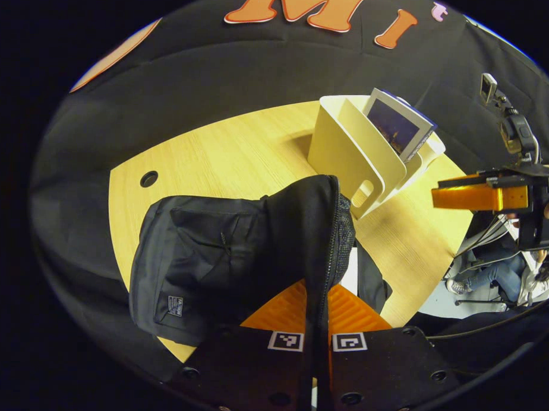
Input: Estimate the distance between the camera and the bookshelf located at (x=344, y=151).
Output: 13.2 inches
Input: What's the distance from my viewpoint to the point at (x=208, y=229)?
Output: 12.3 inches
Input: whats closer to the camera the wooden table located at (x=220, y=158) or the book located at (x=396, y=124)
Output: the book
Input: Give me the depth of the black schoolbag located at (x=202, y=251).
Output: 11.8 inches
